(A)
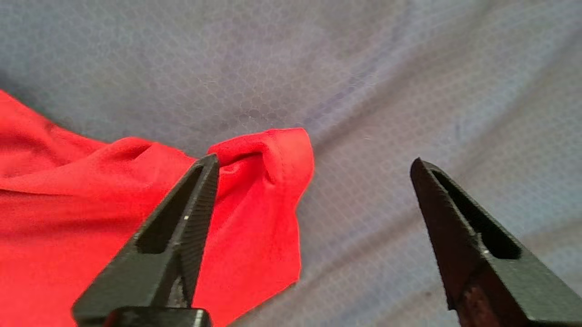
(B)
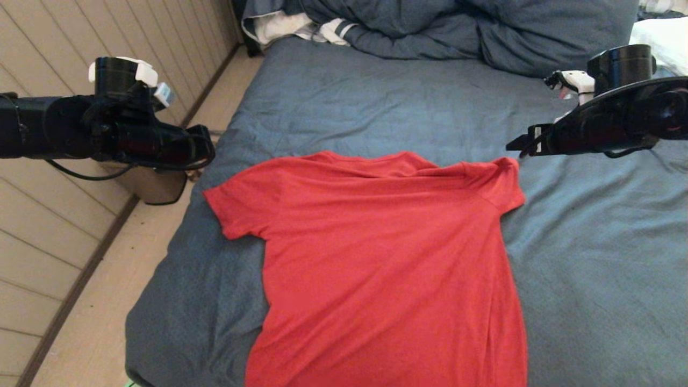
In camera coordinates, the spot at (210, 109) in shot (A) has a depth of twenty-two centimetres.
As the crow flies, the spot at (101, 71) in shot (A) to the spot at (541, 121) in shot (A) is thirty-four centimetres.
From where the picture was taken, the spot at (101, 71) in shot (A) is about twenty-one centimetres away.
